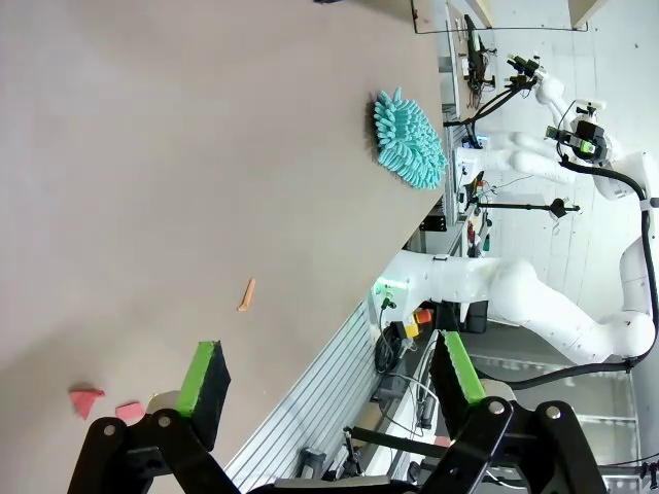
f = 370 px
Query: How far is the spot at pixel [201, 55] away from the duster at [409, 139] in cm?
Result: 39.3
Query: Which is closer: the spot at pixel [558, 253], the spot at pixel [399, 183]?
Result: spot at pixel [399, 183]
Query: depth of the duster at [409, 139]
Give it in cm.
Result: 56.3
